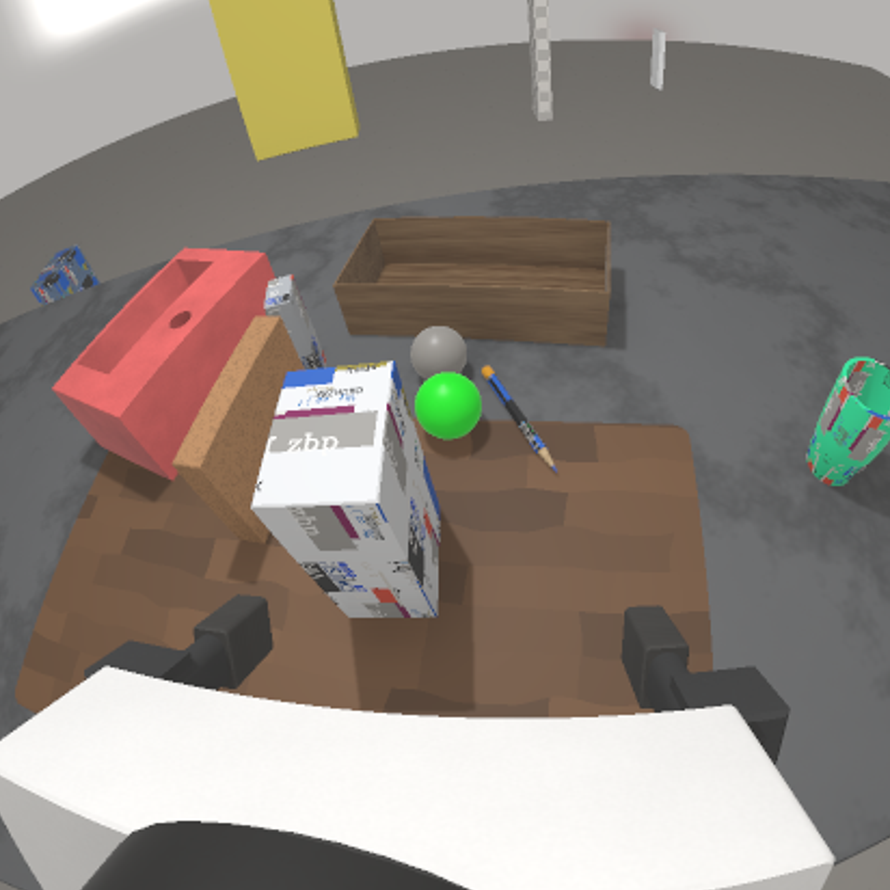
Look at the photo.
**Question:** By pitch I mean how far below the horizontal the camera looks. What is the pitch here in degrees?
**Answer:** 52 degrees

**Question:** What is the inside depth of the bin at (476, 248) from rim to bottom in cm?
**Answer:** 5.0 centimetres

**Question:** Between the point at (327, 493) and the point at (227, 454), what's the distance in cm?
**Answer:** 12.3 centimetres

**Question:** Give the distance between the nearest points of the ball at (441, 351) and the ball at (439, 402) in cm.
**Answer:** 1.0 centimetres

